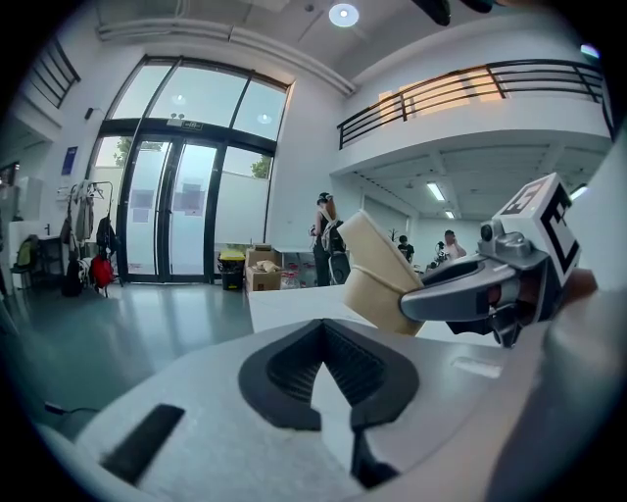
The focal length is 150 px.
Q: How far is the surface at <264, 212> from where the picture was taken in metres?
A: Approximately 2.53 m
Q: Please report the distance between the lens and the surface at <368, 257>. In metres, please.
A: Approximately 0.16 m
Q: The surface at <350, 166> closer than 1.1 m to the lens?
A: Nope
Q: The surface at <224, 221> is how far from the camera in metres?
A: Approximately 2.17 m
Q: How far is the surface at <241, 128> away from the surface at <350, 166> in metres?
A: Approximately 2.09 m
Q: Is the surface at <437, 181> at less than 1 m from the camera?
A: Nope
Q: Depth reading at the surface at <355, 167> in metres?
A: Approximately 2.50 m
